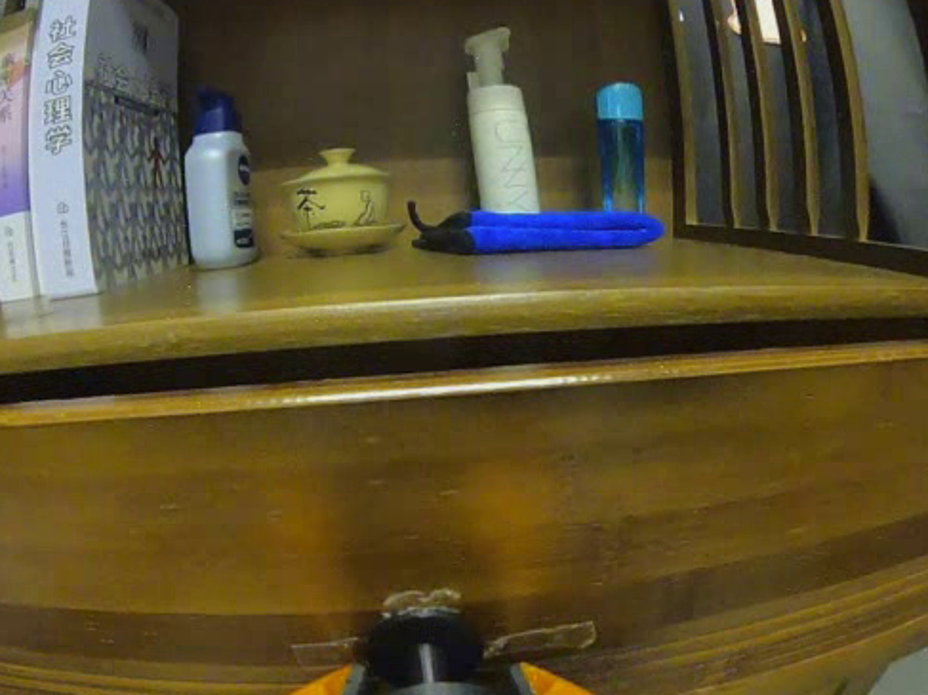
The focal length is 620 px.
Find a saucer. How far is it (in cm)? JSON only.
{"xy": [342, 240], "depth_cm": 38.4}
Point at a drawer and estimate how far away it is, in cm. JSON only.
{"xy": [420, 501], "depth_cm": 13.0}
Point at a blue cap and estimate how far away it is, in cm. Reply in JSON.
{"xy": [218, 113], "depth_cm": 34.2}
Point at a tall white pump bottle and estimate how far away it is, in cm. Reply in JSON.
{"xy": [500, 124], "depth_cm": 39.4}
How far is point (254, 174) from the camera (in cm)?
46.9
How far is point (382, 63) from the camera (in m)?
0.446
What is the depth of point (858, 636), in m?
0.157
